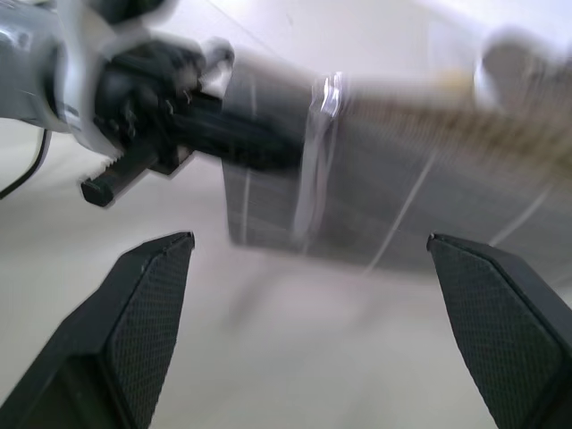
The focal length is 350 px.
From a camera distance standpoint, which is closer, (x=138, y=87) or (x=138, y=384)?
(x=138, y=384)

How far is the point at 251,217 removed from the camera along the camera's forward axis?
0.225m

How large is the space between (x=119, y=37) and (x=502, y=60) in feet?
1.465

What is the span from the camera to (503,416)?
0.223 feet

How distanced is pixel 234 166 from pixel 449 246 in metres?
0.119

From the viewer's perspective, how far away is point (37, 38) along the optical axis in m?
0.161

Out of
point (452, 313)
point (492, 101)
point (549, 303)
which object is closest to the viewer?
point (549, 303)

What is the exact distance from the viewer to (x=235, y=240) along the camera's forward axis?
25.1 centimetres

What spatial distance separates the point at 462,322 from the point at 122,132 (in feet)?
0.533

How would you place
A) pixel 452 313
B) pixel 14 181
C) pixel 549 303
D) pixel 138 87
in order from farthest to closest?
1. pixel 14 181
2. pixel 138 87
3. pixel 452 313
4. pixel 549 303

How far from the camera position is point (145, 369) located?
6.7 cm

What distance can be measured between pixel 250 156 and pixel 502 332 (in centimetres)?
12.9

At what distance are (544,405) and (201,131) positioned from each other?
15.6 cm

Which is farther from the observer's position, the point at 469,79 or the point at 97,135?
the point at 469,79

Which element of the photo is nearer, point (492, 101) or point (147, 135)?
point (147, 135)

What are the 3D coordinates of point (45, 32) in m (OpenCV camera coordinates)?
(-0.110, -0.084, 0.162)

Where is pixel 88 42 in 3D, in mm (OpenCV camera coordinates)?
(-78, -69, 141)

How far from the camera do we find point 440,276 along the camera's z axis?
9.7 centimetres

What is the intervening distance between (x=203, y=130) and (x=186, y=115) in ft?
0.037

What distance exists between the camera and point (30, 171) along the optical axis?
0.261 meters

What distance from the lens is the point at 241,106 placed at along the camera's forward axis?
167 millimetres

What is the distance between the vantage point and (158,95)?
16.5 cm

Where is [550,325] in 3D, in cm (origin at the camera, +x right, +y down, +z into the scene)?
(4.5, 1.9, 5.9)
